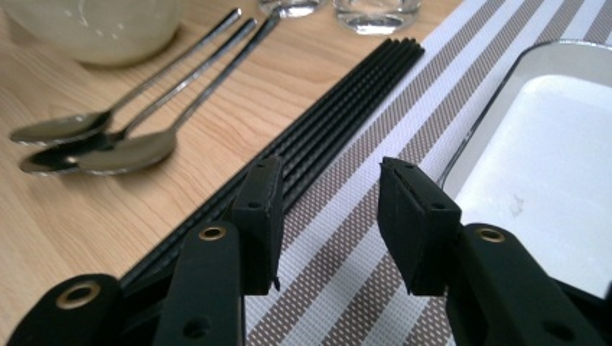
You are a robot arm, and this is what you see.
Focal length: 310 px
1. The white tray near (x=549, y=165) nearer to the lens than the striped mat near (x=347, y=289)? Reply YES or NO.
NO
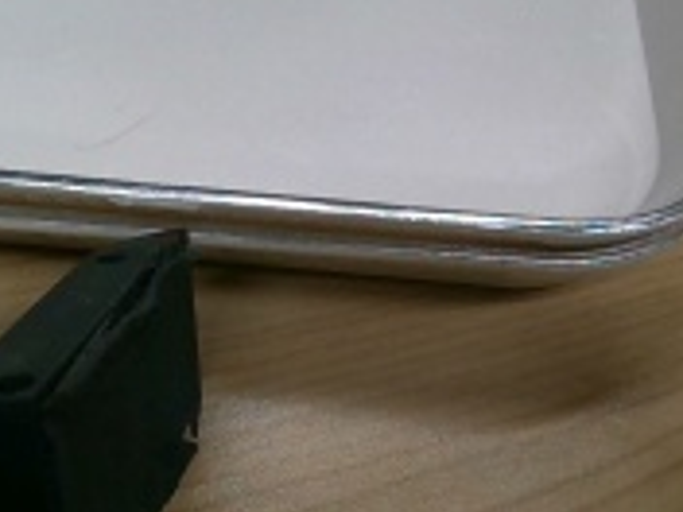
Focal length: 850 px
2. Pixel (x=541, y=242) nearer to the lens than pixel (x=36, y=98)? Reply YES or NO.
YES
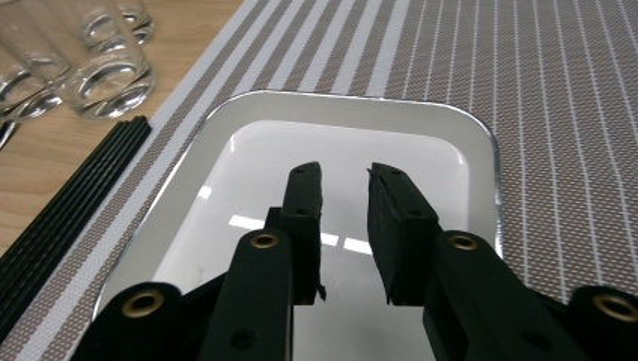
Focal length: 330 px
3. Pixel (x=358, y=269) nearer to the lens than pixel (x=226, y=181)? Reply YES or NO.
YES
